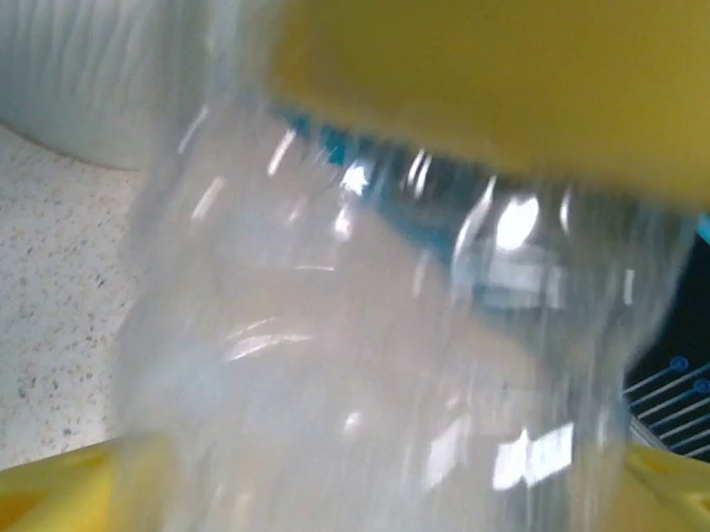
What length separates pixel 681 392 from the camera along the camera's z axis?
1.876 feet

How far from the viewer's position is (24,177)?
0.354 m

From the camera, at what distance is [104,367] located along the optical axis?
305mm

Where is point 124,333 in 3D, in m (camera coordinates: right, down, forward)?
(-0.144, 0.042, 0.322)

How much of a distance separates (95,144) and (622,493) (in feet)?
1.307

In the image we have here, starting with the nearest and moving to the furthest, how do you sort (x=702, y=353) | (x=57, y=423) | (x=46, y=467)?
(x=46, y=467) < (x=57, y=423) < (x=702, y=353)

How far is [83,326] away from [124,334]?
2.3 cm

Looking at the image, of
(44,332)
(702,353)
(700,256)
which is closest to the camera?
(44,332)

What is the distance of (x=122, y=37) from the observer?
0.316 metres

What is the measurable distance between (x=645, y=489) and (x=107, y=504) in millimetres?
78

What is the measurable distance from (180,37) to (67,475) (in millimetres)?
313

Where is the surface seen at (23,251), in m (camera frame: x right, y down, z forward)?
(-0.206, -0.009, 0.321)

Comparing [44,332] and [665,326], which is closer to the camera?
[44,332]

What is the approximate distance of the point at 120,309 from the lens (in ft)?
1.094

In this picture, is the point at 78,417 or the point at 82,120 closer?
the point at 78,417

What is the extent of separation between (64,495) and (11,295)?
283mm

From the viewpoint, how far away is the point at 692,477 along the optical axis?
71mm

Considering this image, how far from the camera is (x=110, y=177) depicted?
39.6 cm

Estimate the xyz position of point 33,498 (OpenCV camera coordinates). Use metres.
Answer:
(-0.044, 0.032, 0.070)

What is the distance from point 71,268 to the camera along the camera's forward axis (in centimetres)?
33.2

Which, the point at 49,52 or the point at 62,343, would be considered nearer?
the point at 62,343

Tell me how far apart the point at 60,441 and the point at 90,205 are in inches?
6.82

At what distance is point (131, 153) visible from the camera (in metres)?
0.394
